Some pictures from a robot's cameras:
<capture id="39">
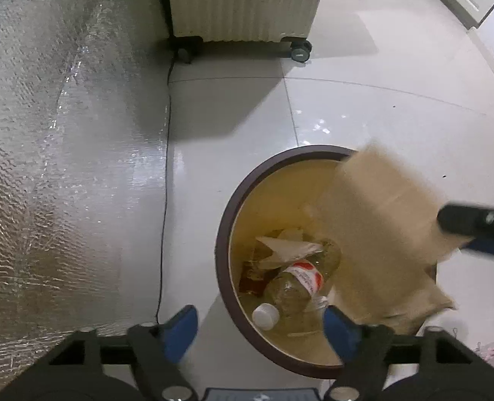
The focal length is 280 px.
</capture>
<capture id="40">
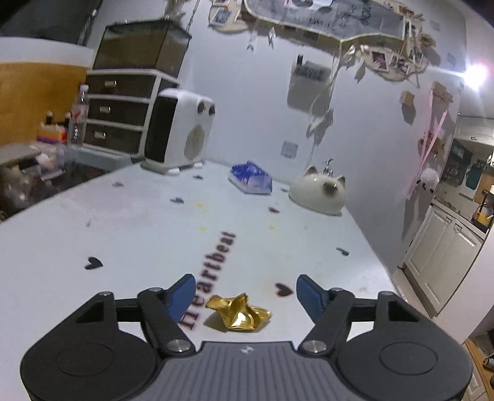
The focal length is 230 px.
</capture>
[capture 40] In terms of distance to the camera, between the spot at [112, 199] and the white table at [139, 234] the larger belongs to the spot at [112, 199].
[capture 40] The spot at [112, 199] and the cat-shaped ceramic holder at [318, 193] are 52 centimeters apart.
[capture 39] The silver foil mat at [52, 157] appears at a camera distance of 16 centimeters.
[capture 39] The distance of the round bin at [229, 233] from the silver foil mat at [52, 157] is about 16 centimeters.
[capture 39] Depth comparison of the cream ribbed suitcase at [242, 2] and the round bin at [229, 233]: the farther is the cream ribbed suitcase.
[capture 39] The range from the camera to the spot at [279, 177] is 31 centimeters.
